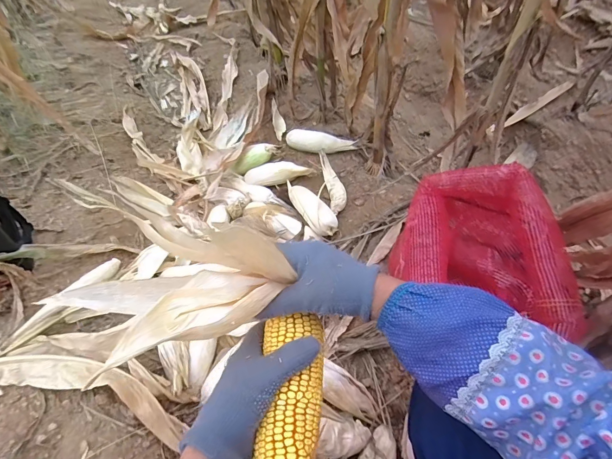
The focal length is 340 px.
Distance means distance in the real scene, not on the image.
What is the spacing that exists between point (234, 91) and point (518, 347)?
56.54 inches

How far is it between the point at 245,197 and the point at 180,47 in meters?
1.32

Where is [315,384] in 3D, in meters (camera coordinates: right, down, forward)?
(0.009, 0.138, 0.305)

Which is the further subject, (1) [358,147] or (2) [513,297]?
(1) [358,147]

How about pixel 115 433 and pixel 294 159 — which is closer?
pixel 115 433

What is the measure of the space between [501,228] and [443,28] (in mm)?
432

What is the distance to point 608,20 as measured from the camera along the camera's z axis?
4.978ft

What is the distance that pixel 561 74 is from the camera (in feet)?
4.97

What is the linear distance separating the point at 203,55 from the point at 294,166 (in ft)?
3.64

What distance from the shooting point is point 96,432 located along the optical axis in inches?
23.64

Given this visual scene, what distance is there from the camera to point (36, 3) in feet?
5.85

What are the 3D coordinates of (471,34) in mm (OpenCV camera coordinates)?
(694, -816, 1436)

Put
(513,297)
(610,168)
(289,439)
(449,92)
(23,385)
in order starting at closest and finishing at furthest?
1. (289,439)
2. (513,297)
3. (23,385)
4. (449,92)
5. (610,168)

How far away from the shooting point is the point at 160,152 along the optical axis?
4.307 feet

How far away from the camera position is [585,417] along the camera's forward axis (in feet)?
0.74

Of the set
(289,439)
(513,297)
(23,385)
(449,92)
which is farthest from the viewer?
(449,92)

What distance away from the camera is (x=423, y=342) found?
0.901ft

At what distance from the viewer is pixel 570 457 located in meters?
0.21

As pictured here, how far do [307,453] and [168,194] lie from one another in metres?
1.03

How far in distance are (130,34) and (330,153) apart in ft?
5.98

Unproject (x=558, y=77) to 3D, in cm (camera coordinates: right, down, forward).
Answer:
(110.4, -66.5, 149.8)

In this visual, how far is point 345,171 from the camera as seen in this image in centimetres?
102.2

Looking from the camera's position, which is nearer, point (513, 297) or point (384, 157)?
point (513, 297)
